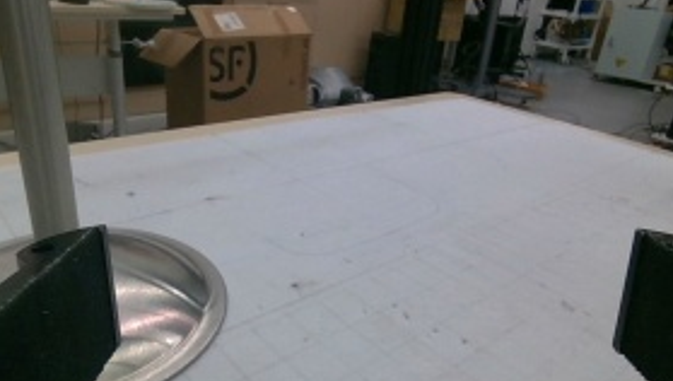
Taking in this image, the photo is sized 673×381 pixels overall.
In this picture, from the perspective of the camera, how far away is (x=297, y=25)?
6.973 ft

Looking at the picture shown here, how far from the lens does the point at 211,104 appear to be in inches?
73.72

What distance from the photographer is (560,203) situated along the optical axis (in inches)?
16.64

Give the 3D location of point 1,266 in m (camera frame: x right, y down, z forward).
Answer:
(-0.171, 0.039, 0.256)

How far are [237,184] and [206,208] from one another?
48mm

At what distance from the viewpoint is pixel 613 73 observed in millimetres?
4412

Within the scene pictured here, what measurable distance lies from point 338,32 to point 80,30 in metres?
1.681

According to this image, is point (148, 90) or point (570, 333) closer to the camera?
point (570, 333)

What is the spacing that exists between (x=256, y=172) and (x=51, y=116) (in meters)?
0.225

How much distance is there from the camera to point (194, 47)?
1.795 m

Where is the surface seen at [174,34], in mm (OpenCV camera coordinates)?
(-558, -534, 1808)

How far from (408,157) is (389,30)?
3301 millimetres

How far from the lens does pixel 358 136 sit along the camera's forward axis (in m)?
0.543

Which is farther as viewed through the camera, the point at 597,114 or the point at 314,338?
the point at 597,114

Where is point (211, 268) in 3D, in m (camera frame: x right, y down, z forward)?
(-0.069, 0.043, 0.281)

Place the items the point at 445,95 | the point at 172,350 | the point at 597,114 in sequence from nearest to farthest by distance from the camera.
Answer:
the point at 172,350, the point at 445,95, the point at 597,114

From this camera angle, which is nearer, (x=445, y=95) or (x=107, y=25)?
(x=445, y=95)

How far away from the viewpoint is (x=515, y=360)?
0.238m

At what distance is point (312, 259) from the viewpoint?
0.304 meters

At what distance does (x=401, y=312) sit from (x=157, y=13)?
5.035 ft

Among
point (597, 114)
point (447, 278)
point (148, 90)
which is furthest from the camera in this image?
point (597, 114)

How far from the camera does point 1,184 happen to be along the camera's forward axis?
0.356 m

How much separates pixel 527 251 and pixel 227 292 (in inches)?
7.63
